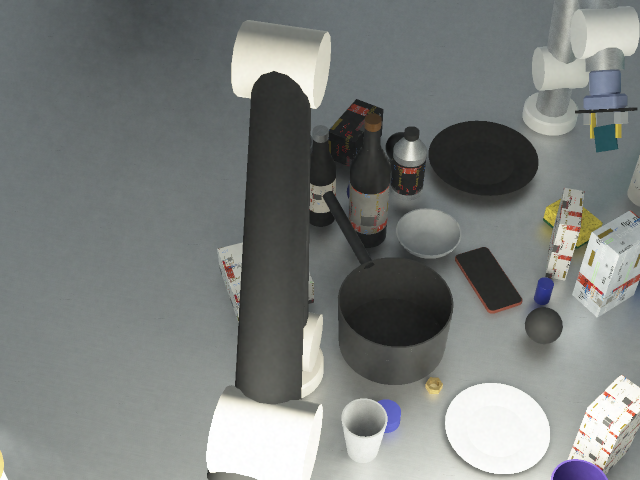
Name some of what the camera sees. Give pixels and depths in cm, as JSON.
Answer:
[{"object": "pot", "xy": [390, 313], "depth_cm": 176.8}, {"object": "tile", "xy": [605, 138], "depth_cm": 180.5}]

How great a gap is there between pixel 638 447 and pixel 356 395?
0.478 metres

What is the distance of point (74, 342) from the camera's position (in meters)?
1.730

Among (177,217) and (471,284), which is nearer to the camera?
(471,284)

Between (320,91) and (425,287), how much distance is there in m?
0.596

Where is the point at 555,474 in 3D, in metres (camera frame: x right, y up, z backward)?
(0.359, -0.358, -1.453)

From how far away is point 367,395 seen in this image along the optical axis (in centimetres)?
165.4

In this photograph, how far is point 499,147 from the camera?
2071 mm

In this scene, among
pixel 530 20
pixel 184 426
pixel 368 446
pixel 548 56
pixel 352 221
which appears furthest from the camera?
pixel 530 20

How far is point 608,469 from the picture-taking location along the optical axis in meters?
1.543

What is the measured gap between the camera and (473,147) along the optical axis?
207.1 centimetres

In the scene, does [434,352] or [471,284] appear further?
[471,284]

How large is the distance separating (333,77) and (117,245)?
0.683 m

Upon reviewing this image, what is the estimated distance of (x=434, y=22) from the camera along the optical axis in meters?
2.386

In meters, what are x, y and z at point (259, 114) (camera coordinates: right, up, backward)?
(-0.075, 0.156, -1.181)

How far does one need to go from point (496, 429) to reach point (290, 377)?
649mm

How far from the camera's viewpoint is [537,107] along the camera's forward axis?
2.105 meters

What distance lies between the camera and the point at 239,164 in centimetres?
204.3
